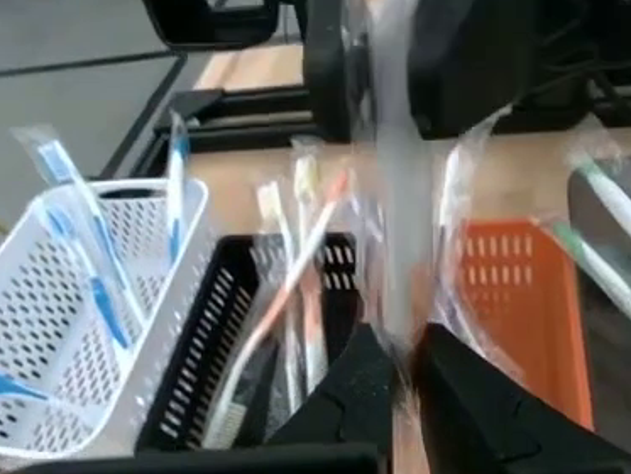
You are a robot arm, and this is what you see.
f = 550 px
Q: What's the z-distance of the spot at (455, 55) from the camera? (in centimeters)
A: 6.9
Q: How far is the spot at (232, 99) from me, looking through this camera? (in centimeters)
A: 56.5
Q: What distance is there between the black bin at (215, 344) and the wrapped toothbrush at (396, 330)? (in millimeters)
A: 278
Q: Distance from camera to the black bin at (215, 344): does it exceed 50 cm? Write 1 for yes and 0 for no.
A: 0
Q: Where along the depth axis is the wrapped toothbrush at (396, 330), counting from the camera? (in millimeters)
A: 94
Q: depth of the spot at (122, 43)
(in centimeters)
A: 293.5
